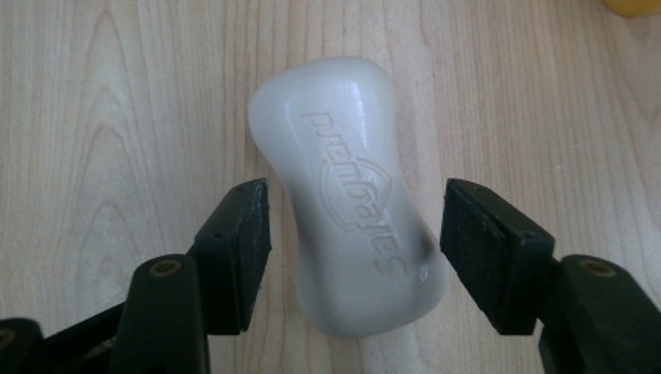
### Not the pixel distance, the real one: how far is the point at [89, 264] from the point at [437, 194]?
5.4 inches.

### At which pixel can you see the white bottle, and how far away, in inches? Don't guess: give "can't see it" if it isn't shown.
can't see it

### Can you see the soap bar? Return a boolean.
True

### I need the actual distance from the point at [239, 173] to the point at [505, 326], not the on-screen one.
4.0 inches.

